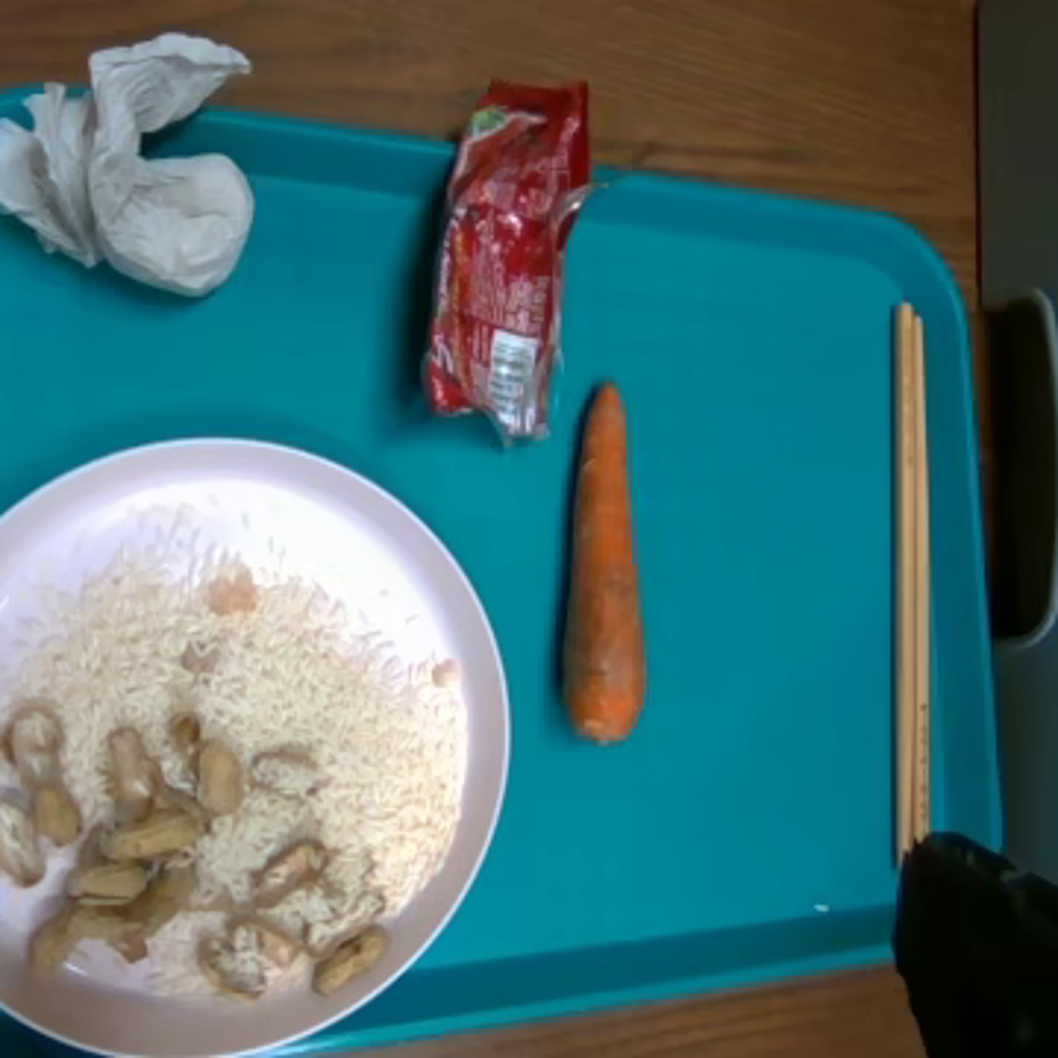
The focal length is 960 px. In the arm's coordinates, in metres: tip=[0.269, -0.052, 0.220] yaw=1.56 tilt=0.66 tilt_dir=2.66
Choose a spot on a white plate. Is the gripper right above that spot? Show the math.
White plate: pixel (289, 512)
Going straight down, the gripper lands at: (211, 715)
Offset right in the picture ≈ 0.022 m
Offset up in the picture ≈ 0.065 m
Picture right, in the arm's axes = (cos(yaw), sin(yaw)) = (cos(1.56), sin(1.56)) = (0.011, 1.000)
Picture up, in the arm's axes = (-sin(yaw), cos(yaw)) = (-1.000, 0.011)
Move = offset right * picture right + offset up * picture up = 0.022 * (0.011, 1.000) + 0.065 * (-1.000, 0.011) = (-0.065, 0.023) m
Target = tip + move = (0.269, -0.052) + (-0.065, 0.023) = (0.204, -0.029) m
Distance to move = sqrt((-0.065)^2 + 0.023^2) = 0.069 m
Lined up (within 0.02 m)? 0.069 >= 0.02, so no
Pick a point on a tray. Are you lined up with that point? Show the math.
Tray: pixel (689, 871)
Going straight down, the gripper lands at: (211, 715)
Offset right in the picture ≈ 0.180 m
Offset up in the picture ≈ -0.061 m
Picture right, in the arm's axes = (cos(yaw), sin(yaw)) = (cos(1.56), sin(1.56)) = (0.011, 1.000)
Picture up, in the arm's axes = (-sin(yaw), cos(yaw)) = (-1.000, 0.011)
Move = offset right * picture right + offset up * picture up = 0.180 * (0.011, 1.000) + (-0.061) * (-1.000, 0.011) = (0.063, 0.179) m
Target = tip + move = (0.269, -0.052) + (0.063, 0.179) = (0.332, 0.127) m
Distance to move = sqrt(0.063^2 + 0.179^2) = 0.190 m
Lined up (within 0.02 m)? 0.190 >= 0.02, so no
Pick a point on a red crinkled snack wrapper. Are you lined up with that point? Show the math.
Red crinkled snack wrapper: pixel (518, 174)
Going straight down, the gripper lands at: (211, 715)
Offset right in the picture ≈ 0.097 m
Offset up in the picture ≈ 0.188 m
Picture right, in the arm's axes = (cos(yaw), sin(yaw)) = (cos(1.56), sin(1.56)) = (0.011, 1.000)
Picture up, in the arm's axes = (-sin(yaw), cos(yaw)) = (-1.000, 0.011)
Move = offset right * picture right + offset up * picture up = 0.097 * (0.011, 1.000) + 0.188 * (-1.000, 0.011) = (-0.187, 0.099) m
Target = tip + move = (0.269, -0.052) + (-0.187, 0.099) = (0.082, 0.047) m
Distance to move = sqrt((-0.187)^2 + 0.099^2) = 0.212 m
Lined up (within 0.02 m)? 0.212 >= 0.02, so no
